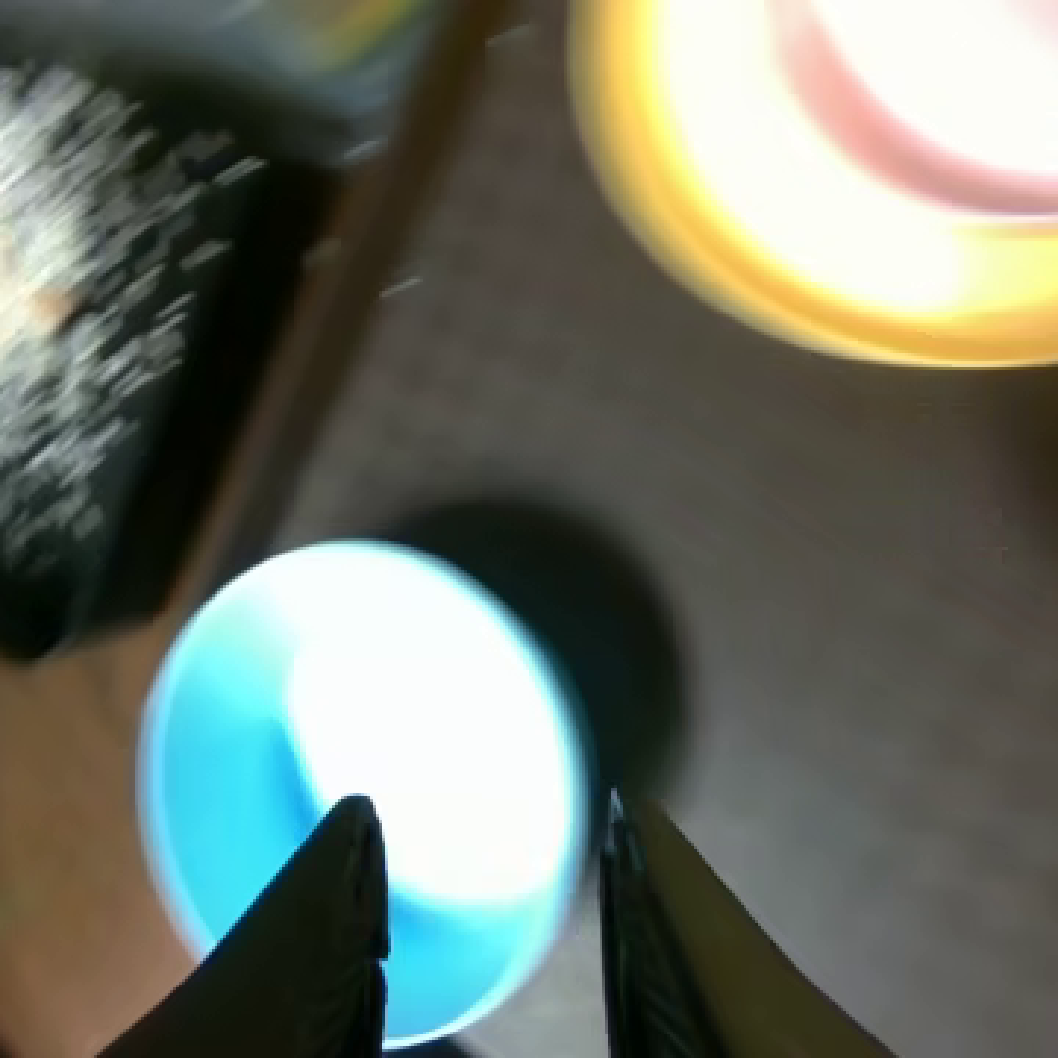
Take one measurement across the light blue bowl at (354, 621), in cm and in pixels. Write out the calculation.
True span ≈ 12.3 cm
Edge pixels: (157, 677), (576, 884)
Span in pixels = √((576 − 157)² + (884 − 677)²) = 467 px
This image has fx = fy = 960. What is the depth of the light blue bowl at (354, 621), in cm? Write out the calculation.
Depth = focal length × true span / span in pixels = 960 × 12.3 / 467 = 25.3 cm
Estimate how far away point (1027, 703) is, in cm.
21.4
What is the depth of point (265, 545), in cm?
29.7
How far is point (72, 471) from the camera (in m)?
0.333
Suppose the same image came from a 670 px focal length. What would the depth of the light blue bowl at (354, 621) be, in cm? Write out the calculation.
Depth = focal length × true span / span in pixels = 670 × 12.3 / 467 = 17.6 cm
